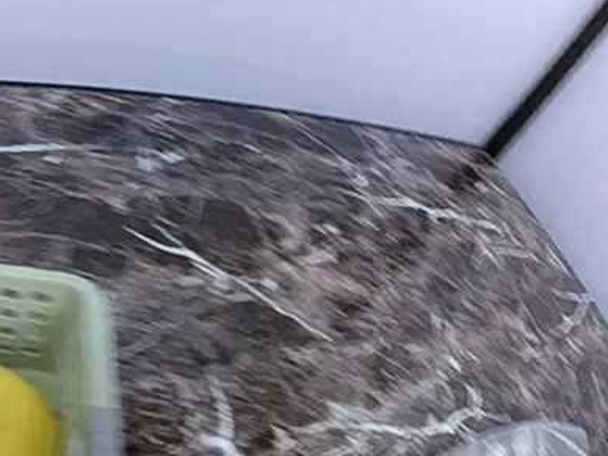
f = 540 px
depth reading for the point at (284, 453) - 31 centimetres
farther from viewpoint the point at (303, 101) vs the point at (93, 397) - the point at (303, 101)
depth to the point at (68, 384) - 23 centimetres
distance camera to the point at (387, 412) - 38 centimetres
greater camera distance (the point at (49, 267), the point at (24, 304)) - the point at (49, 267)
